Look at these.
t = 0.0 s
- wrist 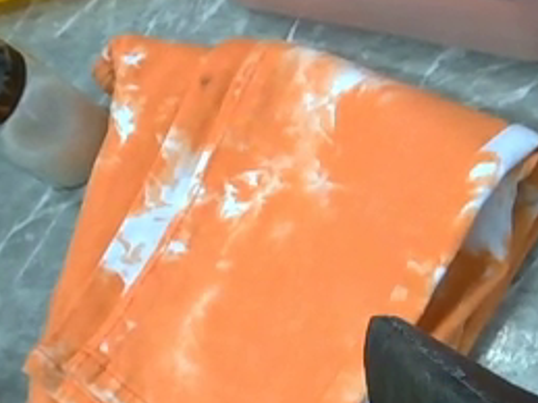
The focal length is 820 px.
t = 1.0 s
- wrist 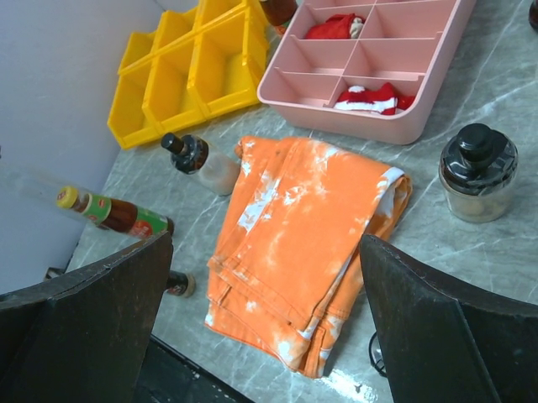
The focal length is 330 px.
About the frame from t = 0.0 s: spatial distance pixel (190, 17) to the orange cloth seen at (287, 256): 204 mm.
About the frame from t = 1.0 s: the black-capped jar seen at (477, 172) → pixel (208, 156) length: 350 mm.
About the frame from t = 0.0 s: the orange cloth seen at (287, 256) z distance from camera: 414 mm.
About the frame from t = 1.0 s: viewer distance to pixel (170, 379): 494 mm.
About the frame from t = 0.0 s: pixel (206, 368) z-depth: 415 mm.
